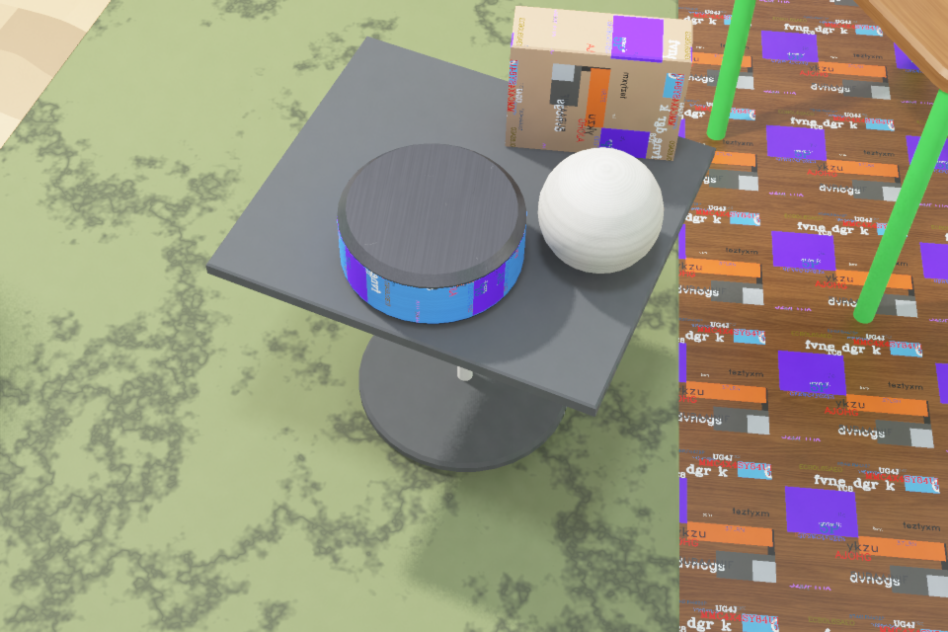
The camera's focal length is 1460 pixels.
**The ball seen at [600, 210] closer than the point at [815, 507]?
1: No
2: Yes**
2

**whether the point at [456, 457] is farther from the viewer than the can seen at [432, 233]
1: No
2: Yes**
2

**Between the point at [464, 166] and the box seen at [597, 81], how far is it?
1: 12.4 centimeters
2: 7.6 centimeters**
2

